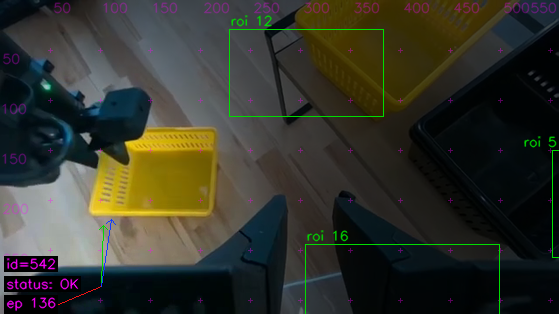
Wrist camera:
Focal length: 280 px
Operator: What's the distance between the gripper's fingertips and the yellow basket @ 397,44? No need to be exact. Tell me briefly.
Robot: About 24 cm straight-line.
